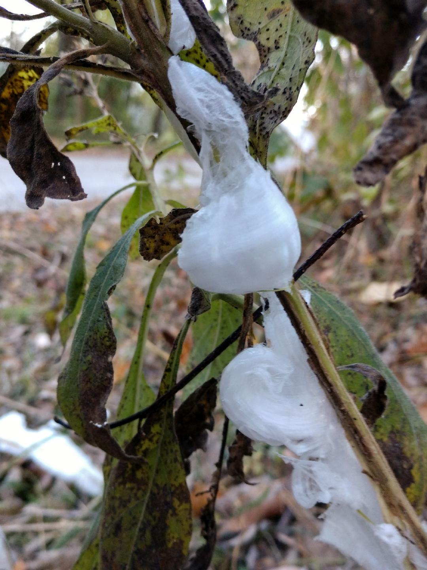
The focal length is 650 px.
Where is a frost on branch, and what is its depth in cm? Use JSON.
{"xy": [231, 197], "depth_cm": 23.6}
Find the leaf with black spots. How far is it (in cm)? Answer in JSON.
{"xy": [95, 354], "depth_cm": 27.3}
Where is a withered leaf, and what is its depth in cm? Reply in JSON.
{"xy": [41, 147], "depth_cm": 25.8}
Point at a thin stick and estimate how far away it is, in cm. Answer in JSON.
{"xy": [229, 338], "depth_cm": 30.4}
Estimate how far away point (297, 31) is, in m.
0.26
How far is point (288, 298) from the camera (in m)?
0.25
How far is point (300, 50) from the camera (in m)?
0.26
